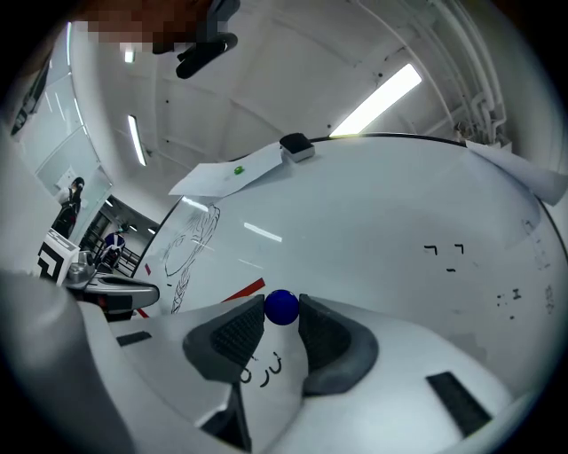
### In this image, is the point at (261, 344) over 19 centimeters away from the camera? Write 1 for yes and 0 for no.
0

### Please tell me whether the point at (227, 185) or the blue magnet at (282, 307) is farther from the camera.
point at (227, 185)

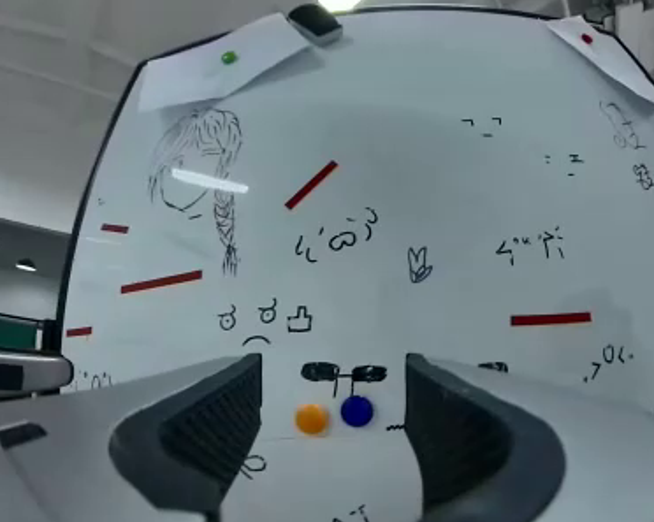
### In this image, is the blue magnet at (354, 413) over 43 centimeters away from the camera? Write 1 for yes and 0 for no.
0

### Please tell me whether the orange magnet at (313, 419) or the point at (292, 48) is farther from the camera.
point at (292, 48)

